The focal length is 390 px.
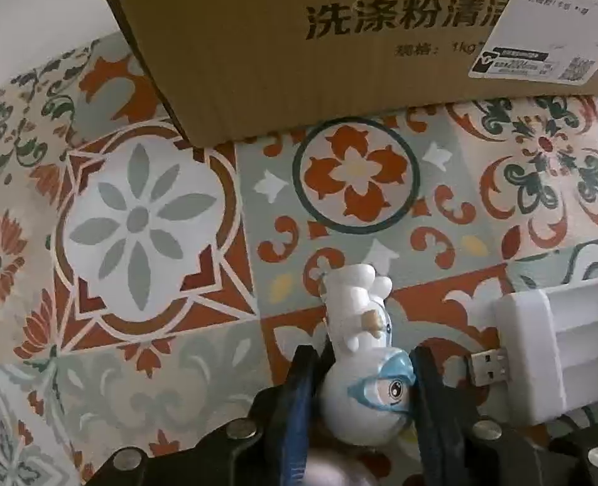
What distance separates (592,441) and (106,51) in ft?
1.007

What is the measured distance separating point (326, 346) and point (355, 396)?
0.033 m

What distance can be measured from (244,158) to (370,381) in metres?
0.103

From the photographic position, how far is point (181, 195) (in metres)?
0.155

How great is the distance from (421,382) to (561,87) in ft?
0.513

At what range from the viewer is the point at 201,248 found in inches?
5.75

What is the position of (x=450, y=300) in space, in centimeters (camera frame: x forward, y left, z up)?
(13.1, -5.4, -2.1)

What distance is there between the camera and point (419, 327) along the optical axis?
128 mm

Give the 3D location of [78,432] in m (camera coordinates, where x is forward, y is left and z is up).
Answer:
(0.125, 0.094, -0.074)

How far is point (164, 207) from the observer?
6.06 inches

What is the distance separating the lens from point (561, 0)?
9.1 cm

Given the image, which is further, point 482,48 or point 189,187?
point 189,187

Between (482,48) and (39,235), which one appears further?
(39,235)

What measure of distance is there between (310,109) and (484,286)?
0.309 ft

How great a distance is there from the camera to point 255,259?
14.3 centimetres

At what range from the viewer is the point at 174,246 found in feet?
0.483

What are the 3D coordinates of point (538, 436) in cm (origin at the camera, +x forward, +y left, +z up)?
(10.9, -8.6, -7.2)

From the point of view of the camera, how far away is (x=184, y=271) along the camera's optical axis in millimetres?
144

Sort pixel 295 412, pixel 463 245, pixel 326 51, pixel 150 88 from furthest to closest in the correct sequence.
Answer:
pixel 150 88 > pixel 463 245 > pixel 326 51 > pixel 295 412

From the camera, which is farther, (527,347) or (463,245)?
(463,245)

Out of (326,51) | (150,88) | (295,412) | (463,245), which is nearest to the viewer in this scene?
(295,412)

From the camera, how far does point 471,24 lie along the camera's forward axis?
0.352 ft

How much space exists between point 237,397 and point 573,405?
12.1 centimetres
